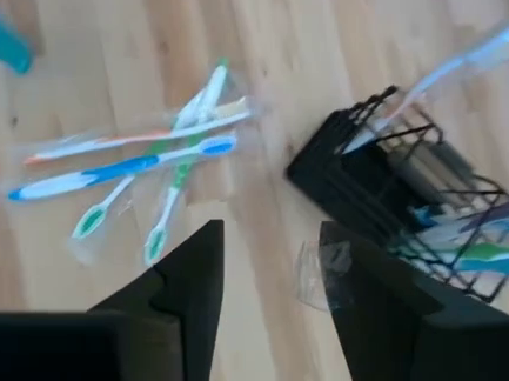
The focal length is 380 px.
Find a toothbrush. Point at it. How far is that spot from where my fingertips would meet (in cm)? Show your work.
Where the fingertips would meet: pixel (273, 236), depth ≈ 10.9 cm
Toothbrush: pixel (214, 146), depth ≈ 31.9 cm
Ahead = object depth − fingertip depth = 31.9 − 10.9 = 21.0 cm
Right of the fingertips ≈ -2.9 cm
Down from the fingertips ≈ -3.9 cm
Distance = √(ahead² + right² + down²) = √(21.0² + (-2.9)² + (-3.9)²) = 21.6 cm
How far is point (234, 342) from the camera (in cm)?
32.6
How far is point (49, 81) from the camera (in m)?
0.313
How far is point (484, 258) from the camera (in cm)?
24.9
